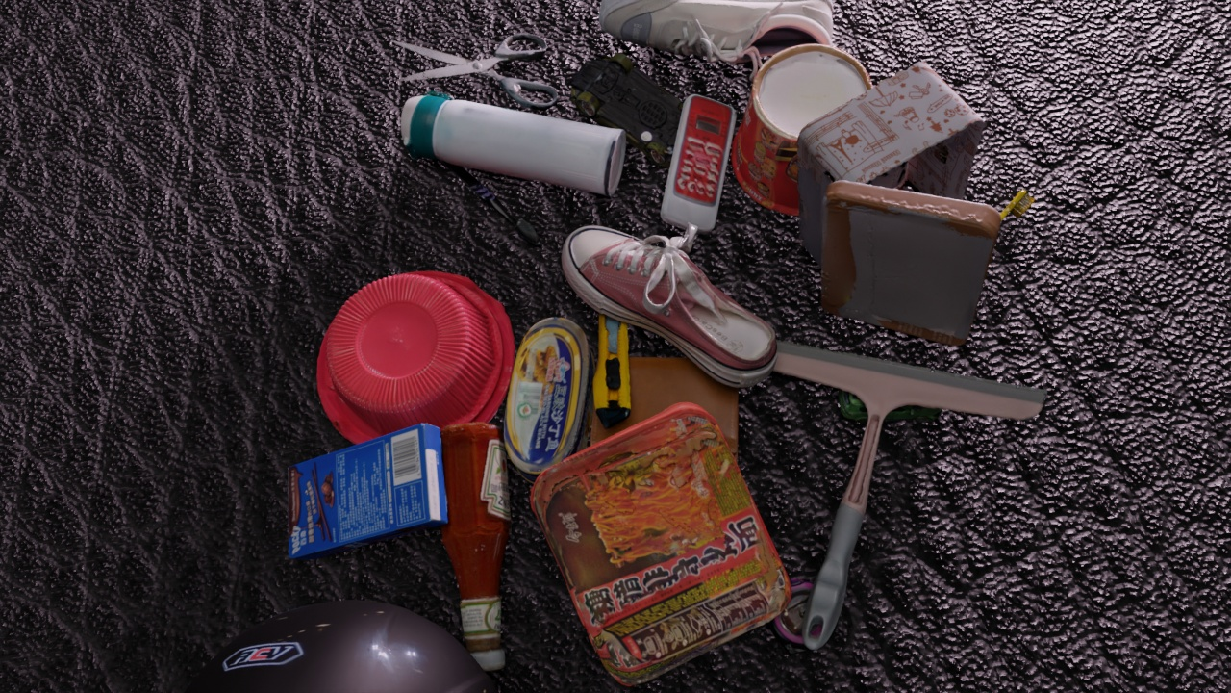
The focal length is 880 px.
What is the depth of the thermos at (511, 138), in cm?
88.5
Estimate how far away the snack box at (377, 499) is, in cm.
76.8
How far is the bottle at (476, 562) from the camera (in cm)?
75.6
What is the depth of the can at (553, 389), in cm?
79.8
